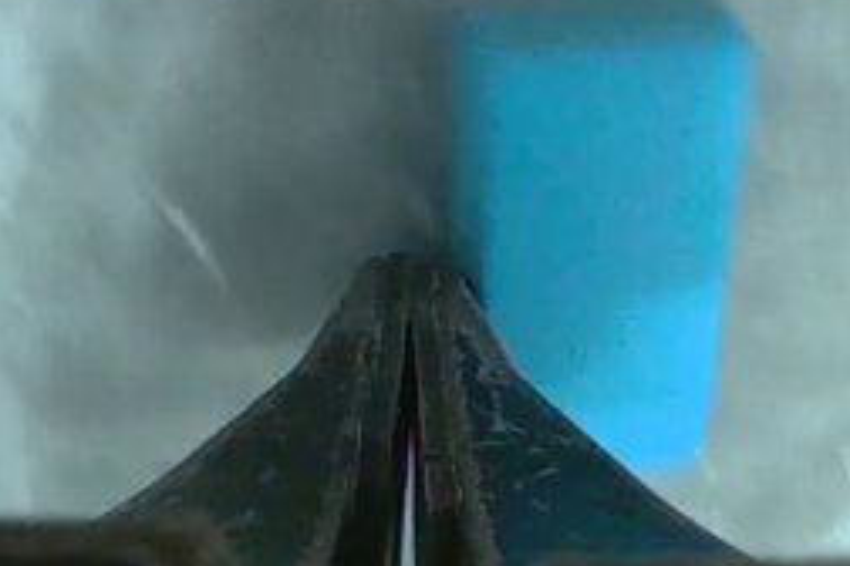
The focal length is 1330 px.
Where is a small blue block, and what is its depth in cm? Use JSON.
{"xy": [602, 109], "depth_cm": 13.5}
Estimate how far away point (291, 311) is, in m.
0.15
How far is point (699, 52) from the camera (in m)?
0.14
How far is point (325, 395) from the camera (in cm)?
10.4
